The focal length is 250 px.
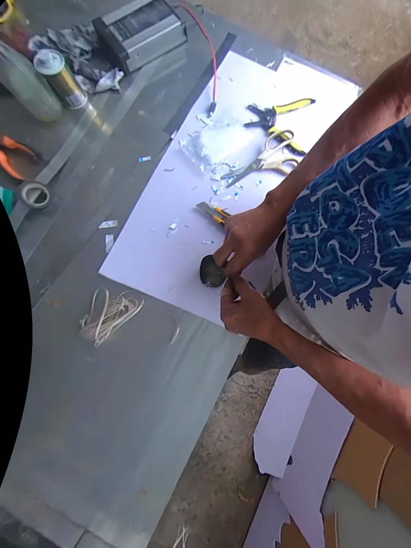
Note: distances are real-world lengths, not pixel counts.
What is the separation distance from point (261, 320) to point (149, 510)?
414mm

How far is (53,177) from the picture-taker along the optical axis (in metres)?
0.586

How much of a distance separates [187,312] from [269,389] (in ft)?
3.010

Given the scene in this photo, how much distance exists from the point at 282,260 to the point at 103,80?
61.2 cm

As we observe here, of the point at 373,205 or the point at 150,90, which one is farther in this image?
the point at 150,90

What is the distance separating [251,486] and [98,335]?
3.756 ft

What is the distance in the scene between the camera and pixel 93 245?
0.552 meters

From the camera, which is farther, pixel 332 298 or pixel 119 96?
pixel 119 96

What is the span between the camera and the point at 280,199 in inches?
15.00

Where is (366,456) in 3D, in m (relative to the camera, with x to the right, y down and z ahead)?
(0.549, 0.616, 0.782)

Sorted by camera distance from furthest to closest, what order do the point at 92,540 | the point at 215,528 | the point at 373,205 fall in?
1. the point at 215,528
2. the point at 92,540
3. the point at 373,205

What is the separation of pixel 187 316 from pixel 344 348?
0.305 meters

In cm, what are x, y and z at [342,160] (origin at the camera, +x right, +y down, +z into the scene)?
(14.8, -12.2, 24.4)

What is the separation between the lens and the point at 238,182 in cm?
54.1

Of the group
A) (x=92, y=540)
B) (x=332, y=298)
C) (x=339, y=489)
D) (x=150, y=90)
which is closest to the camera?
(x=332, y=298)

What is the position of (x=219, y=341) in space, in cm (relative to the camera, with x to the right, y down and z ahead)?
(3.4, 13.5, 50.1)

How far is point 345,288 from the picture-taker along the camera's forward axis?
26.3cm

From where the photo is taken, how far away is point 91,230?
1.827ft

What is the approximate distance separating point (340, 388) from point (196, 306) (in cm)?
29.5

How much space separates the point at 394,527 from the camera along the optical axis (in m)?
0.639

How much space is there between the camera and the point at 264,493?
1094 millimetres

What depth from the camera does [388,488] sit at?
66.1cm

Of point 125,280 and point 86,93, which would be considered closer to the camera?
point 125,280
